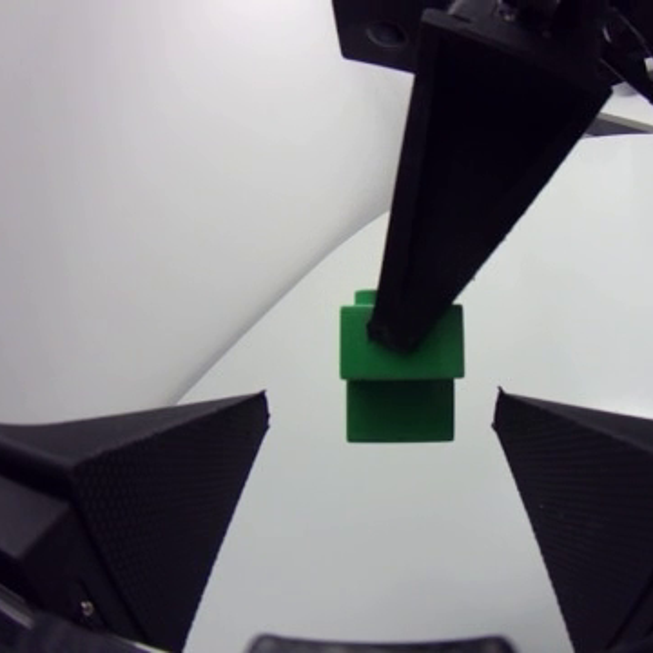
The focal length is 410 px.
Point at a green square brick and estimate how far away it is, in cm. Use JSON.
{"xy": [399, 410], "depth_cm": 10.8}
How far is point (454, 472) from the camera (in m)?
0.322
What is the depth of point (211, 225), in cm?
67.0
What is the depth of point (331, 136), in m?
0.840
